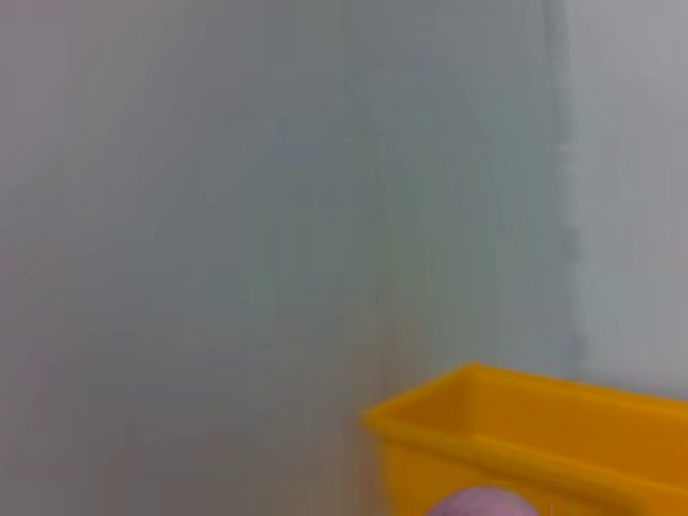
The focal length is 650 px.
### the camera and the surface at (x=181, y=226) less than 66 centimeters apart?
yes

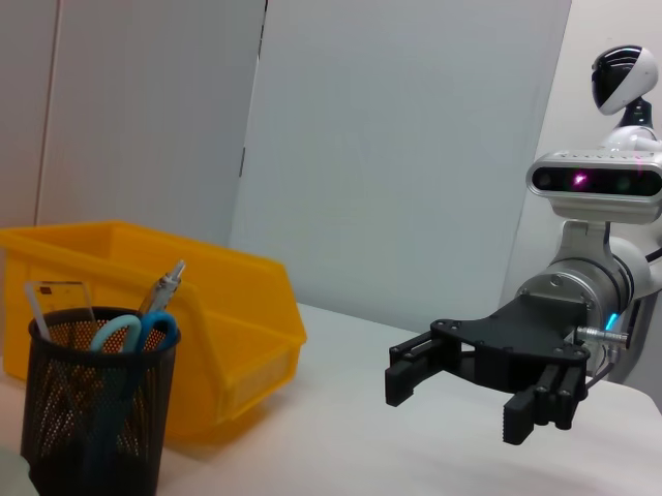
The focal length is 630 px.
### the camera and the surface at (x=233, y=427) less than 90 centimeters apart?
yes

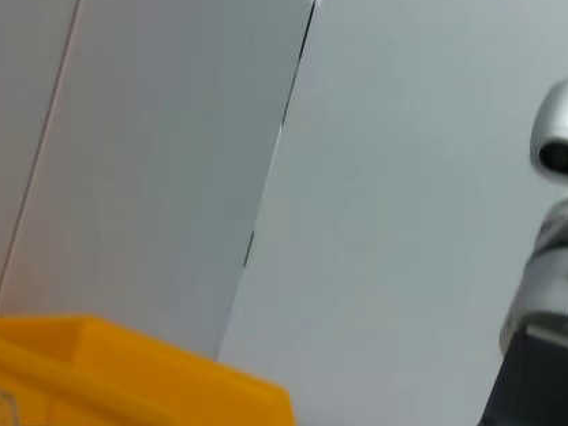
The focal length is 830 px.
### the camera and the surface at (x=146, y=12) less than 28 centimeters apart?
no

